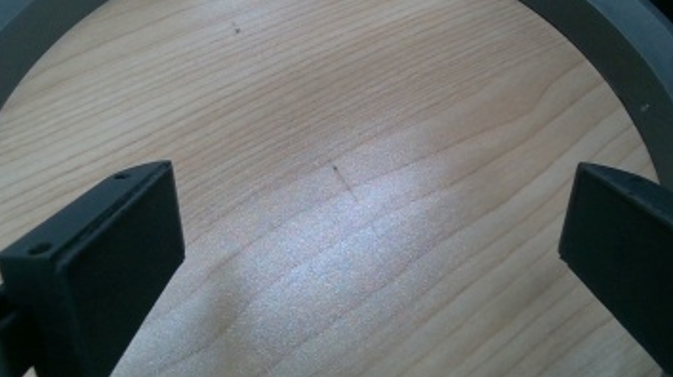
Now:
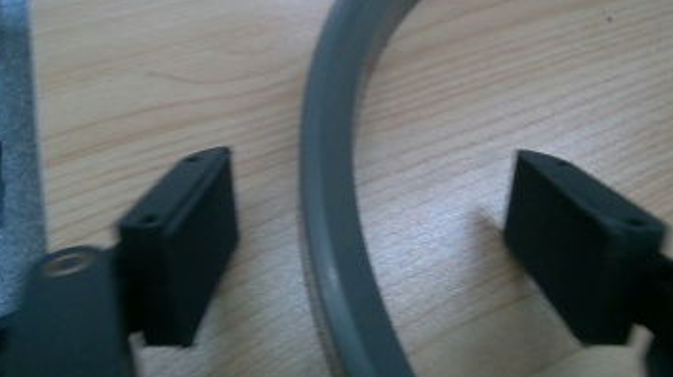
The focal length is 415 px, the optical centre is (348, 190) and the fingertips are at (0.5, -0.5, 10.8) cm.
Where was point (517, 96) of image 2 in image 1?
[132, 115]
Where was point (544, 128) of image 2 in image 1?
[149, 142]
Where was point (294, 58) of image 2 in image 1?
out of view
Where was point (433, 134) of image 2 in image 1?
[43, 163]
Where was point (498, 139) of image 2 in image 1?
[104, 159]
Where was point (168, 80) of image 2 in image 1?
out of view
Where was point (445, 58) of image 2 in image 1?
[72, 89]
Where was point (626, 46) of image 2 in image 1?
[245, 54]
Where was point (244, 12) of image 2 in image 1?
out of view
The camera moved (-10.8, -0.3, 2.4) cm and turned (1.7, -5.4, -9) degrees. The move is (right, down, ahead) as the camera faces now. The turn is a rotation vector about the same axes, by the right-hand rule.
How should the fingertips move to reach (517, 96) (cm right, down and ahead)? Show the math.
In image 1: (132, 115)
Lens distortion: small
Corrected for the turn = (132, 115) rotated by (-1.7, 5.4, 9) degrees = (193, 102)
Parallax in x = 193 - 517 = -324 px
Pixels from centre = 193 - 348 = -155 px
Depth = (focal length · move right - pixels from centre · move ahead) / parallax = (415 · (-10.8) - (-155) · 2.4) / (-324) = (-4482 - (-372)) / (-324) = -4110 / (-324) = 12.7 cm
Right of the camera = (x - centre x) · depth / focal length = (517 - 348) · 12.7 / 415 = 5.2 cm
Down from the camera = (y - centre y) · depth / focal length = (96 - 190) · 12.7 / 415 = -2.9 cm
Offset = (right, down, depth) - fingertips = (5.2, -2.9, 12.7) - (0.5, -0.5, 10.8) = (4.7, -2.4, 1.9) cm
Between the fingers? no
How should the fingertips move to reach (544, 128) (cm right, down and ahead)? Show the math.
In image 1: (149, 142)
Lens distortion: small
Corrected for the turn = (149, 142) rotated by (-1.7, 5.4, 9) degrees = (204, 130)
Parallax in x = 204 - 544 = -340 px
Pixels from centre = 204 - 348 = -144 px
Depth = (focal length · move right - pixels from centre · move ahead) / parallax = (415 · (-10.8) - (-144) · 2.4) / (-340) = (-4482 - (-345.6)) / (-340) = -4136.4 / (-340) = 12.2 cm
Right of the camera = (x - centre x) · depth / focal length = (544 - 348) · 12.2 / 415 = 5.8 cm
Down from the camera = (y - centre y) · depth / focal length = (128 - 190) · 12.2 / 415 = -1.8 cm
Offset = (right, down, depth) - fingertips = (5.8, -1.8, 12.2) - (0.5, -0.5, 10.8) = (5.3, -1.3, 1.4) cm
Between the fingers? no
